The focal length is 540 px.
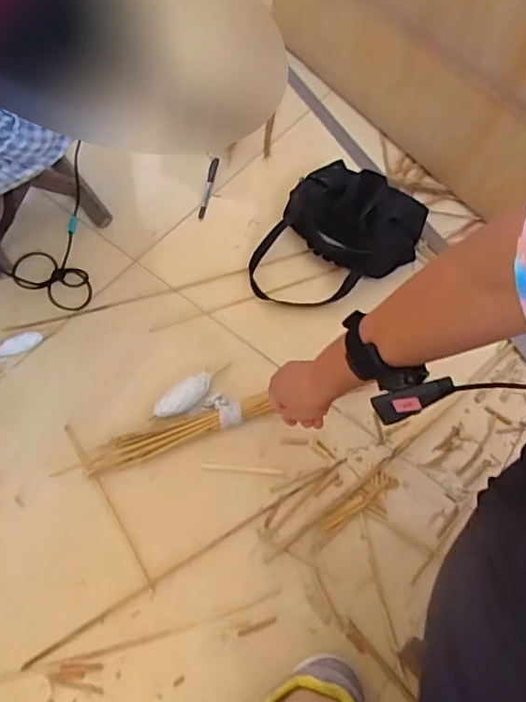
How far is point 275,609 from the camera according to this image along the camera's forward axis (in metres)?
0.64

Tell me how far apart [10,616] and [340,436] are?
43.7 centimetres

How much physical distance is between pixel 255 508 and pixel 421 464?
0.22 m

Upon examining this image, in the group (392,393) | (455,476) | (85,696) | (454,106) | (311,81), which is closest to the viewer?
(392,393)

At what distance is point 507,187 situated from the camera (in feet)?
2.72

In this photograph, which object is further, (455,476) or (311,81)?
(311,81)

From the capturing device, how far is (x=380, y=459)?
2.383 ft

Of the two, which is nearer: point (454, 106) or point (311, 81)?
point (454, 106)

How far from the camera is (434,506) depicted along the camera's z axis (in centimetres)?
70.5

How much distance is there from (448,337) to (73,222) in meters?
0.61

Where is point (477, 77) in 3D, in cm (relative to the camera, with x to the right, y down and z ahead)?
(31.4, -40.4, 78.2)

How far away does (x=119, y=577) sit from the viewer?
0.64m

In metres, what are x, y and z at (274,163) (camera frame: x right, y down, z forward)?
(0.020, -0.343, 0.960)

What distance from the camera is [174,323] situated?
0.79m

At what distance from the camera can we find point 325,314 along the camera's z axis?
806 mm

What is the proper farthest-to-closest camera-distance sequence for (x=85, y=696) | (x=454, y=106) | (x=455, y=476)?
(x=454, y=106), (x=455, y=476), (x=85, y=696)

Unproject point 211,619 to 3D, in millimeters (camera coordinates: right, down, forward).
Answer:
(-60, 289, 633)

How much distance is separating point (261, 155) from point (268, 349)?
1.290 feet

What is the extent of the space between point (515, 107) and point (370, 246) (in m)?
0.28

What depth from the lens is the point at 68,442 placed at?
702 mm

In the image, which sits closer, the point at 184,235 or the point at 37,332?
the point at 37,332

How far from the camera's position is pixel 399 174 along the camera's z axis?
0.95 meters

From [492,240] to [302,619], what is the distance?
0.48 metres
